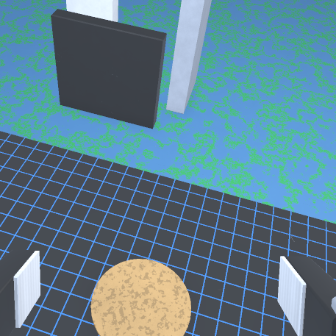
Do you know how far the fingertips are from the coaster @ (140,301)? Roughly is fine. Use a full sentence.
Measured from the fingertips, the coaster @ (140,301) is 0.28 m away.
